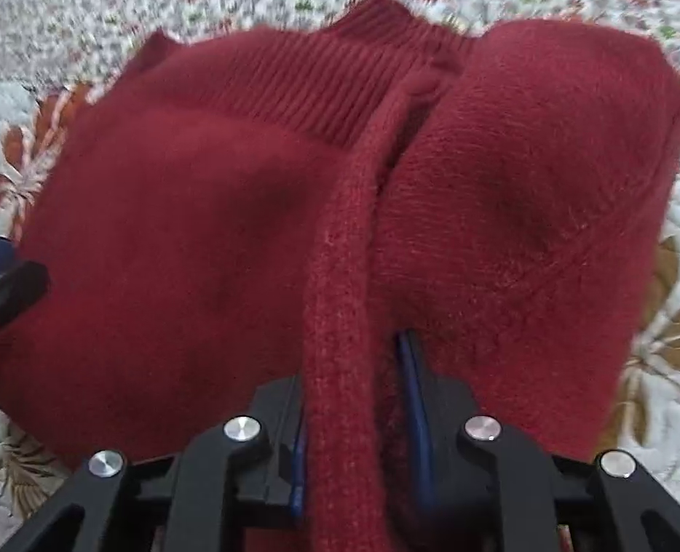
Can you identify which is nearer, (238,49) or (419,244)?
(419,244)

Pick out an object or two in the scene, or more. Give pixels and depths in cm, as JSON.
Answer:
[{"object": "sweater", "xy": [187, 226], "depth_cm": 22.5}]

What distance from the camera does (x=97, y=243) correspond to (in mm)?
242

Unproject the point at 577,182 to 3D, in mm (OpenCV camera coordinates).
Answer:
(82, -31, 137)

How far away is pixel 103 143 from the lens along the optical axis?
10.50 inches

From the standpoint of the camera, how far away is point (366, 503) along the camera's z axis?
8.1 cm

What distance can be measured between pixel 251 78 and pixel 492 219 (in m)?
0.180

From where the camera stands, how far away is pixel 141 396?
204 millimetres

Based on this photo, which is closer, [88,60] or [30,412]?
[30,412]

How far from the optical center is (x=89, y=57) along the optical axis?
1.031 ft

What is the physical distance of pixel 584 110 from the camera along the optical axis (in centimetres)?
13.9

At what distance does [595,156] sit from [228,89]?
0.683 ft

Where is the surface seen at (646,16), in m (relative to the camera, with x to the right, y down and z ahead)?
(0.203, -0.169, 0.207)

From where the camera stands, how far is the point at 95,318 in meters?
0.226

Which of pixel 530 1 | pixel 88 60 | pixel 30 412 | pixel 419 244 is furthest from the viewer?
pixel 88 60

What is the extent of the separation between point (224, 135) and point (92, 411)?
169 mm

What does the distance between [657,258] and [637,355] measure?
0.049 meters

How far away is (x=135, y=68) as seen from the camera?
0.287 meters
